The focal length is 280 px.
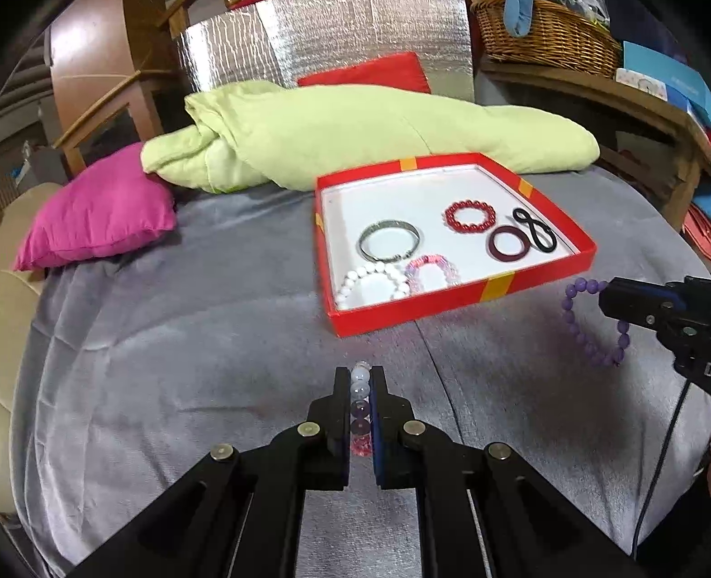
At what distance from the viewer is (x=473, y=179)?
14.41 inches

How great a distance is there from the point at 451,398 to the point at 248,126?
417mm

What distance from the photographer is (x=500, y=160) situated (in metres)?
0.38

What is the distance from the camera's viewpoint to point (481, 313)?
0.20m

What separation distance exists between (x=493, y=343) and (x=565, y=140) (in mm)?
472

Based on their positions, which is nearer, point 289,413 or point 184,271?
point 289,413

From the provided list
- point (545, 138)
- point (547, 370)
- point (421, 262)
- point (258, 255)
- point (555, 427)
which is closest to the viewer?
point (555, 427)

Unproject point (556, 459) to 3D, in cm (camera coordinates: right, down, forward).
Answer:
(12.5, 10.3, 11.3)

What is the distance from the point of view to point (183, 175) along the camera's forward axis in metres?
0.37

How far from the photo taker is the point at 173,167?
356 millimetres

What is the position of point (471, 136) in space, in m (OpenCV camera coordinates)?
(0.183, -0.244, 0.367)

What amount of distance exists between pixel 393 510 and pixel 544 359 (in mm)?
146

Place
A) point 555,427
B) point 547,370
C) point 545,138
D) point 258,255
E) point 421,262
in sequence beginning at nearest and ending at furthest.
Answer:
point 555,427
point 547,370
point 421,262
point 258,255
point 545,138

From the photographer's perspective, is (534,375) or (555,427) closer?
(555,427)

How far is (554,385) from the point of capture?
0.15 m

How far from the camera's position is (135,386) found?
0.663 ft

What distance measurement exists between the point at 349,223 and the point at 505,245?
0.587ft

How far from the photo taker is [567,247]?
236 mm

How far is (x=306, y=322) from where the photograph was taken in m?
0.23

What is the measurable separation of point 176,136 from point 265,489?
518mm

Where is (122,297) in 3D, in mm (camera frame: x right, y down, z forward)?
(-378, 7, 334)

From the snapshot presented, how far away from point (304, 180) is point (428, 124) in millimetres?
207

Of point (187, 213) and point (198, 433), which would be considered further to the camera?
point (187, 213)
